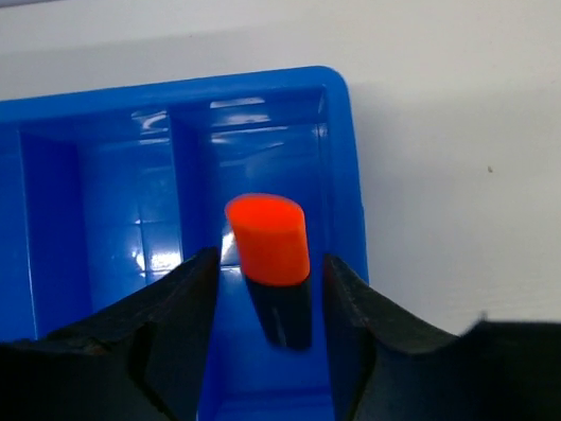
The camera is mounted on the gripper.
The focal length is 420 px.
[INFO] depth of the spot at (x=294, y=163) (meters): 0.269
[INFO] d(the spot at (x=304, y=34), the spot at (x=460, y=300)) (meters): 0.203
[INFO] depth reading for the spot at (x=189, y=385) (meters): 0.115
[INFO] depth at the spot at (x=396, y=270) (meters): 0.273
